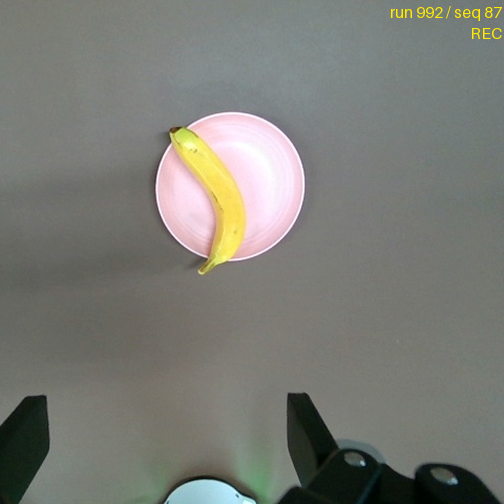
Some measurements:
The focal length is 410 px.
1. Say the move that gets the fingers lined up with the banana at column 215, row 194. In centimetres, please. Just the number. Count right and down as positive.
[+4.1, -9.3]
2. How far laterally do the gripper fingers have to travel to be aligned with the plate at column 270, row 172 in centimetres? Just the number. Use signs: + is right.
+11.6
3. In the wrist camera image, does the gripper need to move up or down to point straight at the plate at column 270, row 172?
up
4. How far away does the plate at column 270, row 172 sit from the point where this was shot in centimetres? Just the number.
54.8
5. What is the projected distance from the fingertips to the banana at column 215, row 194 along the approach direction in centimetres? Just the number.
37.0
